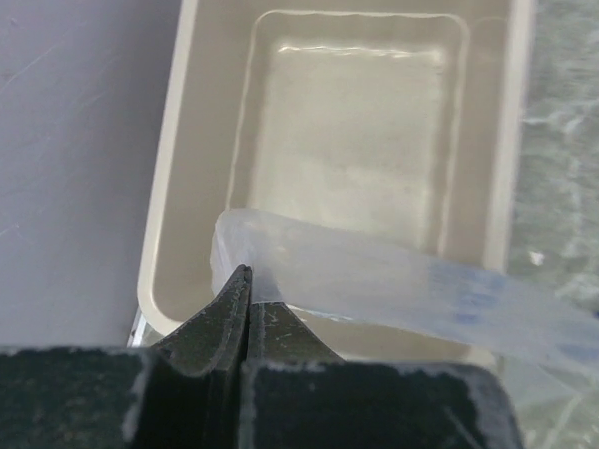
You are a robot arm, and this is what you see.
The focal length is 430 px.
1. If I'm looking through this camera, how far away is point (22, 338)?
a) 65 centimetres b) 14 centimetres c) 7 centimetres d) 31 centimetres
d
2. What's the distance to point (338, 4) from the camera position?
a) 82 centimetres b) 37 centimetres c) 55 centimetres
b
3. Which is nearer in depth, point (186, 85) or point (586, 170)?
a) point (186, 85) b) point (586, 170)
a
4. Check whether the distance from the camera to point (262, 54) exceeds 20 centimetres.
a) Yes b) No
a
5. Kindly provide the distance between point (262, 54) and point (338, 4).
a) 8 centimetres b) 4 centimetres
a
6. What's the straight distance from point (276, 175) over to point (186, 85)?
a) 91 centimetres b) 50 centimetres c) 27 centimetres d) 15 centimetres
d
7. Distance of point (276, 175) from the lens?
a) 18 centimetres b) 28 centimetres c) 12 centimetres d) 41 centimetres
d
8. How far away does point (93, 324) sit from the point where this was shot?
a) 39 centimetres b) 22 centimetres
a
